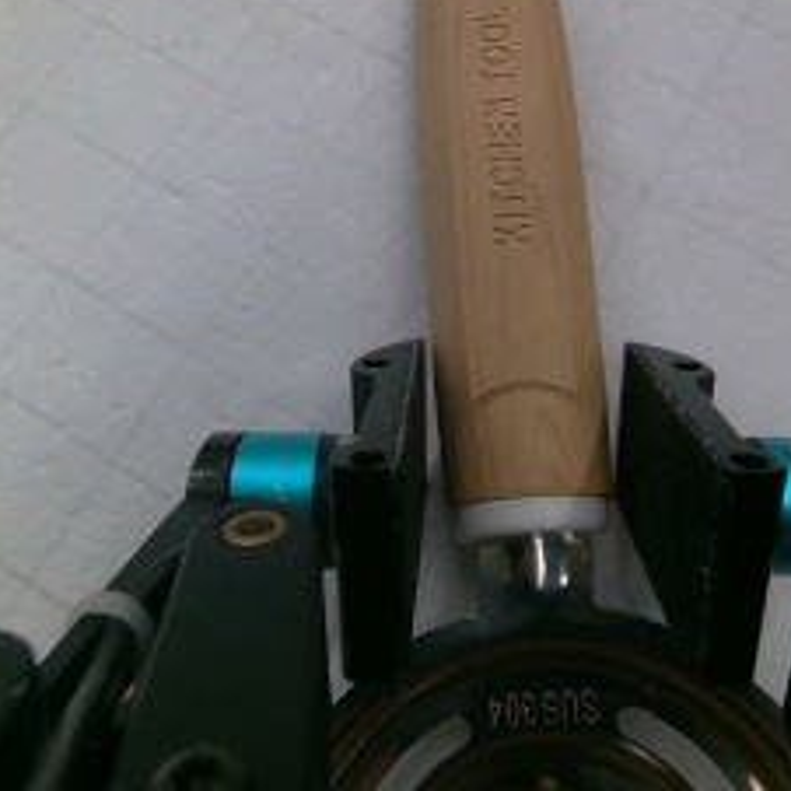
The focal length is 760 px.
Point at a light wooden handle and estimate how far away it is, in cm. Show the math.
Position in the image: (516, 334)
Opposite edges: (427, 230), (584, 219)
Span in pixels = √((584 - 427)² + (230 - 219)²) = 157 px
Actual span ≈ 1.9 cm
Depth = focal length · actual span / span in pixels = 760 · 1.9 / 157 = 9.2 cm
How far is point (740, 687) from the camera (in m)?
0.08
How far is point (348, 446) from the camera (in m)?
0.07
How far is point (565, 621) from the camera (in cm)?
8.0
